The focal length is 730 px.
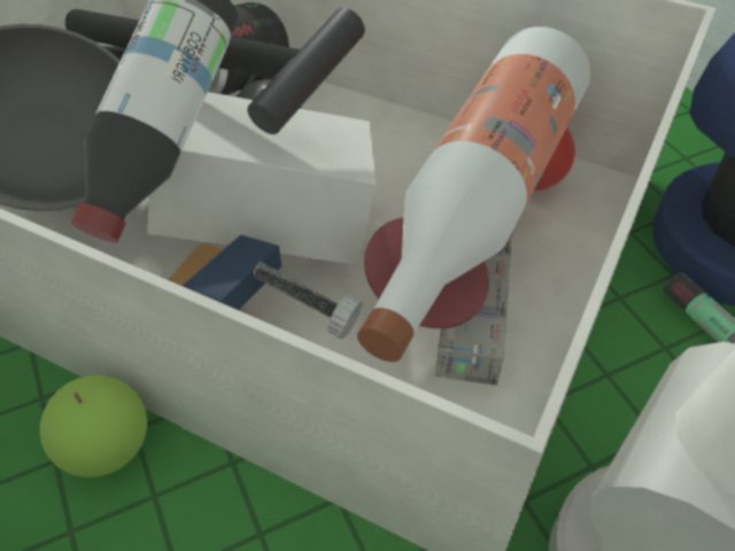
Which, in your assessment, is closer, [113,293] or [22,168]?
[113,293]

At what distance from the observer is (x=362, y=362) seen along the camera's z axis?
1.766 feet

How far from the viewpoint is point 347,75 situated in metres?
0.742

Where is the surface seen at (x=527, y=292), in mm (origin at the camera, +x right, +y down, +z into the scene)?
(127, 13, 580)

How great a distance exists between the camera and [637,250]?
0.611 m

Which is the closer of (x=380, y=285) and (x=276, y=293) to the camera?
(x=380, y=285)

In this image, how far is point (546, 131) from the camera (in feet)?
1.698

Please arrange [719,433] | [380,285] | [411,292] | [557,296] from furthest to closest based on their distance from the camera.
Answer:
[557,296] > [380,285] > [411,292] > [719,433]

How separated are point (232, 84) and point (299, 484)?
350 mm

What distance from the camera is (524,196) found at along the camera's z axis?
0.495m

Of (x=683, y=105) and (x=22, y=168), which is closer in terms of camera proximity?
(x=22, y=168)

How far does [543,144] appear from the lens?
51.4 centimetres

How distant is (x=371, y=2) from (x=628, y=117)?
0.827 feet

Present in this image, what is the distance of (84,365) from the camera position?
1.687 feet

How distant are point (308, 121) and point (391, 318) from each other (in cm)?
22.9

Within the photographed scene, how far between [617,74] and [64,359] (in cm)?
48.9

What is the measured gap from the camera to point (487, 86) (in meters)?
0.534

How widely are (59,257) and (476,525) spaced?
0.888 feet

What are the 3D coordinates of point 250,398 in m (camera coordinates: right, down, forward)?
(-0.066, 0.070, 0.416)

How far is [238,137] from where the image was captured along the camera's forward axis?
1.757 feet

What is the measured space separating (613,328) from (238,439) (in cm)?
29.4

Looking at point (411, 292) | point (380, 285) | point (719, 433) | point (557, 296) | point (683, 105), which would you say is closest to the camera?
point (719, 433)

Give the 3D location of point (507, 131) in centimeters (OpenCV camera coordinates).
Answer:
(9.5, -9.8, 49.6)
